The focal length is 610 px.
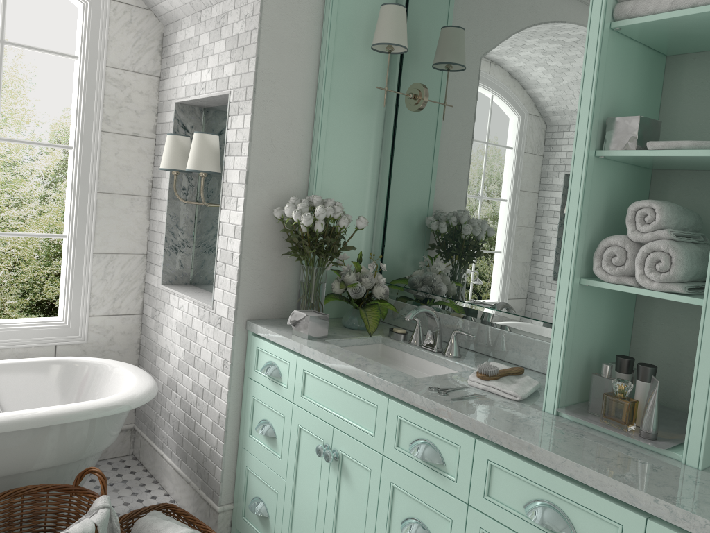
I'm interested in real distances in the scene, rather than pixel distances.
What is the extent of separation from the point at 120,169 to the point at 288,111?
133cm

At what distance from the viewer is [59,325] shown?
362 cm

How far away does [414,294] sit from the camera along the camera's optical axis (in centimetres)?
313

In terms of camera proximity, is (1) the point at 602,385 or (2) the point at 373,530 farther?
(1) the point at 602,385

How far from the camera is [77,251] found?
3.64m

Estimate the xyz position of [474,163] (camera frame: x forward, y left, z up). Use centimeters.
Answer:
(287, -56, 36)

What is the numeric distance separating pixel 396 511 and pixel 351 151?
1788mm

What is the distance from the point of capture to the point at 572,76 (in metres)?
2.49

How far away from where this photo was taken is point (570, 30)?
8.19 ft

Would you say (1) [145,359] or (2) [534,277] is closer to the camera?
(2) [534,277]

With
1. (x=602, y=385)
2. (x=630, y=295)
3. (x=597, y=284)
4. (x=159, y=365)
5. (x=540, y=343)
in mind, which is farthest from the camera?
(x=602, y=385)

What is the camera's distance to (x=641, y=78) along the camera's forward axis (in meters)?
2.10

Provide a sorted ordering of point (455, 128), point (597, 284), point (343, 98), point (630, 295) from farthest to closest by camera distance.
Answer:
point (343, 98), point (455, 128), point (630, 295), point (597, 284)

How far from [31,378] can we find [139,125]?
1.58m

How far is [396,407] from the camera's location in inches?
85.8

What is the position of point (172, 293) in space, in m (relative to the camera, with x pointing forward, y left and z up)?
(3.56, 1.06, -0.30)

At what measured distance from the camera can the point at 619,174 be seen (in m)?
2.08

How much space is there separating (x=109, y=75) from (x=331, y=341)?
7.06 feet

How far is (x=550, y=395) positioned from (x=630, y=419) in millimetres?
10042

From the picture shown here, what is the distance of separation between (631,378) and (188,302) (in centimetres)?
230

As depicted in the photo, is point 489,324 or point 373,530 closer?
point 373,530

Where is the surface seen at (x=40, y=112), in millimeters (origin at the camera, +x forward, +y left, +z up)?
(8006, 4098, 1674)

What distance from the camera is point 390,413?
2.20 meters
